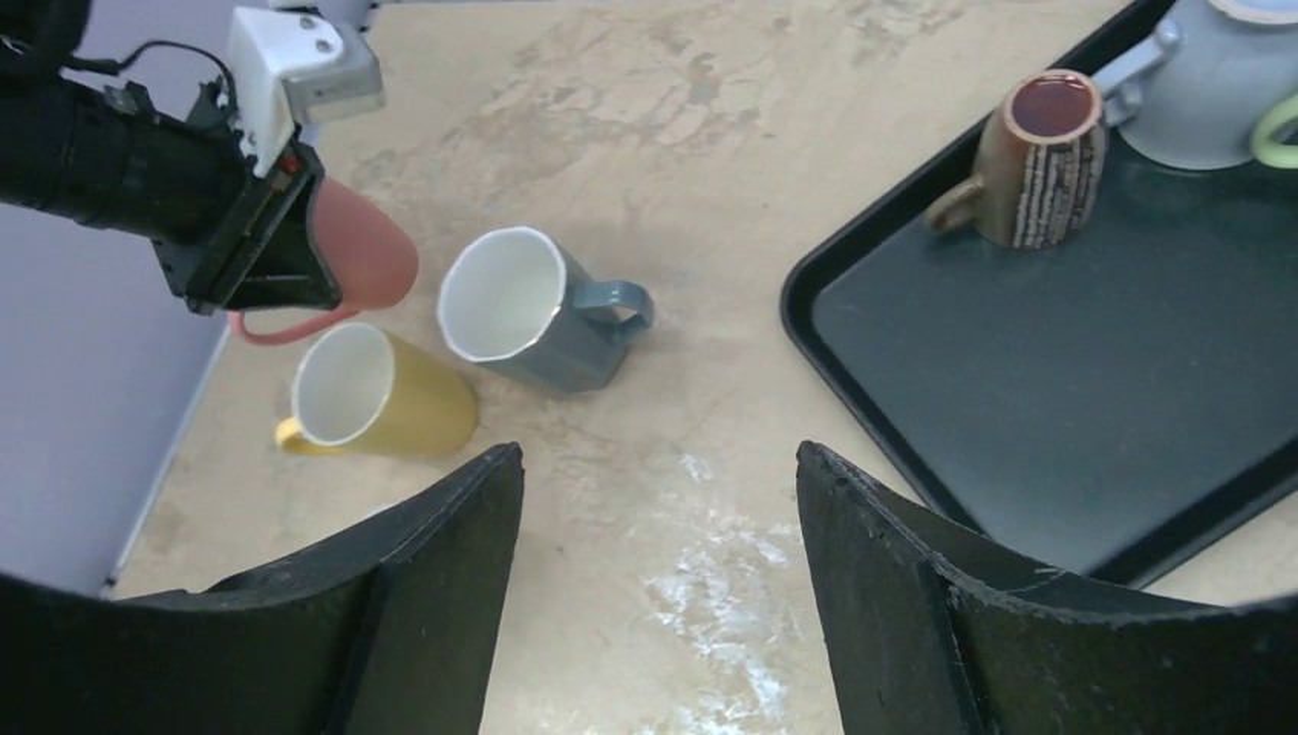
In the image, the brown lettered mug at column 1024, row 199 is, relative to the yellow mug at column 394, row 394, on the right.
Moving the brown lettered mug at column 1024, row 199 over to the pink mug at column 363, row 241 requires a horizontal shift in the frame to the left.
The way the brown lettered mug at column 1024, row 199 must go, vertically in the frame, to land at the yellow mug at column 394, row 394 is down.
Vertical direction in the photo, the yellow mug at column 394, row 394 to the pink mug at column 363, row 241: up.
